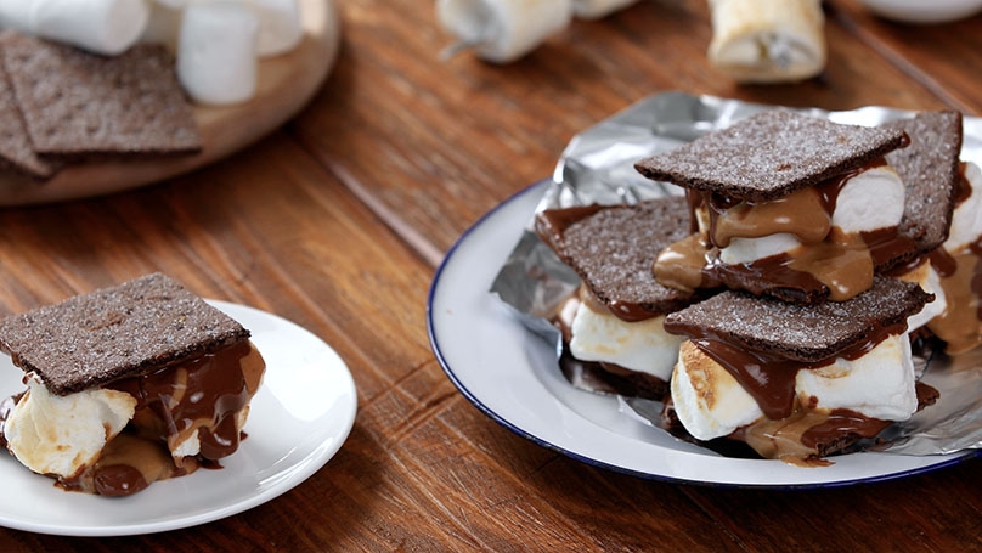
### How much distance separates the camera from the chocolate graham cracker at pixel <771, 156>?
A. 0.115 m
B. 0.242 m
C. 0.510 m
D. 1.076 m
C

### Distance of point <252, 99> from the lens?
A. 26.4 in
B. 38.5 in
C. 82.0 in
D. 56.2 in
A

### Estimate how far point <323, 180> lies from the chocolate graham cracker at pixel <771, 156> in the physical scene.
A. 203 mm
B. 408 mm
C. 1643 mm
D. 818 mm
A

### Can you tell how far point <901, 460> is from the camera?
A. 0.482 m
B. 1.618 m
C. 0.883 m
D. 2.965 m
A

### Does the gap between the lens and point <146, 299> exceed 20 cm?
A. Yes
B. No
A

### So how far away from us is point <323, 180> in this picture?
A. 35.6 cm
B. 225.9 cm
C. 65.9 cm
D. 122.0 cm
C

